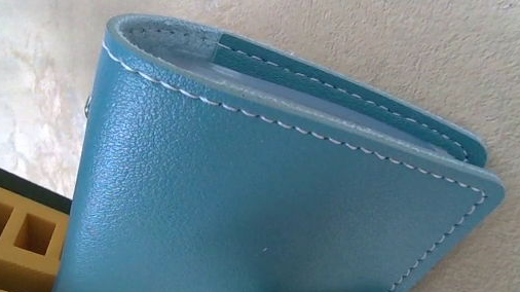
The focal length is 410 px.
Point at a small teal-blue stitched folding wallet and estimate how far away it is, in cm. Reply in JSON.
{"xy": [249, 176], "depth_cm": 6.8}
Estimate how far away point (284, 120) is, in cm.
6.2
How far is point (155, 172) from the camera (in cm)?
6.6
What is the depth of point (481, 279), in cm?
8.8
